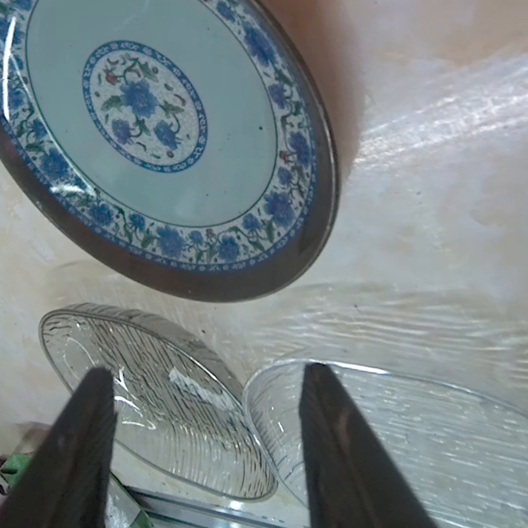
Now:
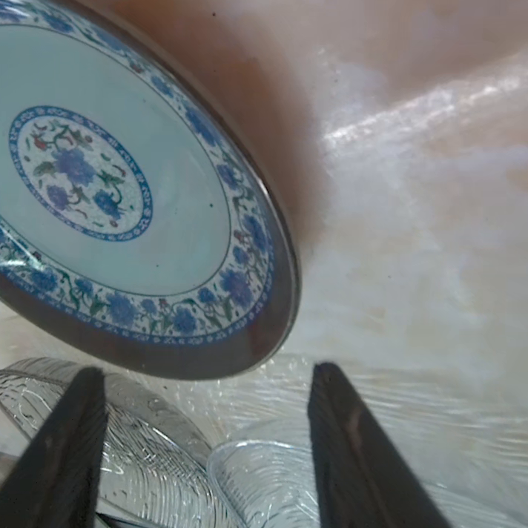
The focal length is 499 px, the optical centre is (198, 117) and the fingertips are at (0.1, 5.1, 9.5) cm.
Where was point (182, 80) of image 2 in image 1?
out of view
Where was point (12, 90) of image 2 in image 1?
[91, 27]
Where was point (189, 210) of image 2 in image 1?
[240, 135]
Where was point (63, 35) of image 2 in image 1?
out of view
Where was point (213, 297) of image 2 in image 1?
[257, 222]
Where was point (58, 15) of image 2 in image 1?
out of view
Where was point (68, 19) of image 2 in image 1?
out of view
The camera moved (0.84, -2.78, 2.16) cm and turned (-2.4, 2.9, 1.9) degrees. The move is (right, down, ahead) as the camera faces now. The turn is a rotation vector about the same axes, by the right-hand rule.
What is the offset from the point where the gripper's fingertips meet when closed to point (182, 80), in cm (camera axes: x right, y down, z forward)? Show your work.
Match in image 1: out of view, so can't triangulate
Depth by eye ≈ 10.8 cm
Right of the camera = (x - centre x) × depth / focal length = (182 - 198) × 10.8 / 499 = -0.3 cm
Down from the camera = (y - centre y) × depth / focal length = (80 - 117) × 10.8 / 499 = -0.8 cm
Offset = (right, down, depth) - fingertips = (-0.3, -0.8, 10.8) - (0.1, 5.1, 9.5) = (-0.4, -5.9, 1.3) cm
Is that point where the fingertips would close? no
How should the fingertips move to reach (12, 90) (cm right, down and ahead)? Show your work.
Match in image 1: (91, 27)
Lens distortion: small
With the camera's turn undone = (91, 27) rotated by (2.4, -2.9, -1.9) degrees = (60, 8)
Disparity in y = 8 - 90 = -82 px
Pixels from centre = 8 - 117 = -109 px
Depth = (focal length × move down - pixels from centre × move ahead) / disparity = (499 × (-2.78) - (-109) × 2.16) / (-82) = (-1387.22 - (-235.44)) / (-82) = -1151.78 / (-82) = 14.0 cm
Right of the camera = (x - centre x) × depth / focal length = (12 - 198) × 14.0 / 499 = -5.2 cm
Down from the camera = (y - centre y) × depth / focal length = (90 - 117) × 14.0 / 499 = -0.8 cm
Offset = (right, down, depth) - fingertips = (-5.2, -0.8, 14.0) - (0.1, 5.1, 9.5) = (-5.3, -5.9, 4.5) cm
Is that point where the fingertips would close? no
